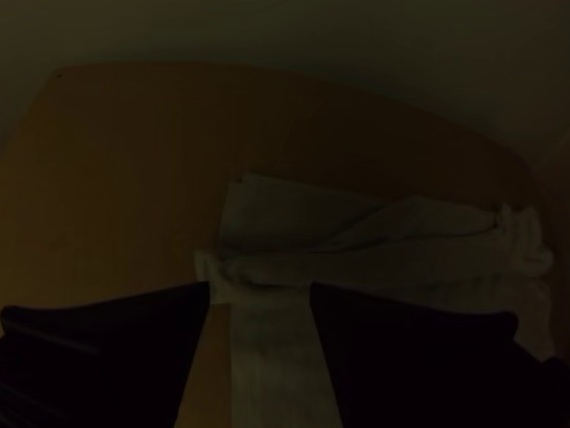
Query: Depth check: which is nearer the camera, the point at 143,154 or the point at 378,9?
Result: The point at 143,154.
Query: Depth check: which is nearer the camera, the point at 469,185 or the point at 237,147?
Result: The point at 237,147.
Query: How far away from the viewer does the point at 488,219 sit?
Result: About 357 millimeters from the camera.
